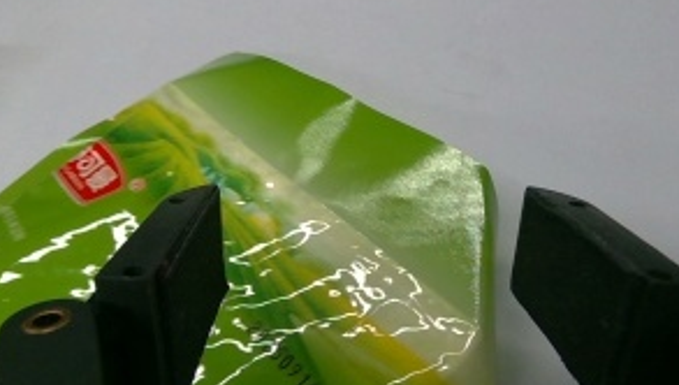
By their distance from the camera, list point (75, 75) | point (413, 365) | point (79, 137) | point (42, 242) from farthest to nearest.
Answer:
point (75, 75) > point (79, 137) > point (42, 242) > point (413, 365)

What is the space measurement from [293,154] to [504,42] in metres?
0.10

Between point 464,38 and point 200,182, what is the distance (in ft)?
0.38

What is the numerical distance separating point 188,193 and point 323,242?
0.148 feet

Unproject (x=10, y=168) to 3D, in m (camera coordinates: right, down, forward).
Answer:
(-0.137, -0.010, 0.205)

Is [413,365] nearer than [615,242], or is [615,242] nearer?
[615,242]

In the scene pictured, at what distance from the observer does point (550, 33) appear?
188mm

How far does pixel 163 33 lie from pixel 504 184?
0.17m

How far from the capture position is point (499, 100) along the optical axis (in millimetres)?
175

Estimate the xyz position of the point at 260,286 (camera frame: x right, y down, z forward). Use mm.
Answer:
(-20, 24, 125)

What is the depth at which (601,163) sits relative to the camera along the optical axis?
0.15 metres

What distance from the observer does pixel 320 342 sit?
115 millimetres

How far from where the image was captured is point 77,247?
135 millimetres

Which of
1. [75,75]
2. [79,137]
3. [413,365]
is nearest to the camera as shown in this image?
[413,365]

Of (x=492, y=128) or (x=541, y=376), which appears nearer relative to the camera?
(x=541, y=376)

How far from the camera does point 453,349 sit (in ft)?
0.36

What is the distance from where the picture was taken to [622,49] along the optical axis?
0.583 ft

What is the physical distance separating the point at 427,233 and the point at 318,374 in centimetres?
4.4

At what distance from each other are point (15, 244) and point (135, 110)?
0.06 metres

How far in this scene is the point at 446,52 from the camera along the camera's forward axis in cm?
19.3

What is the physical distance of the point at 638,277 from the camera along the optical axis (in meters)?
0.07

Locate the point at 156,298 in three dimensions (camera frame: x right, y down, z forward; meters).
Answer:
(-0.025, 0.014, 0.068)

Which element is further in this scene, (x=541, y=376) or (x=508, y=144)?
(x=508, y=144)
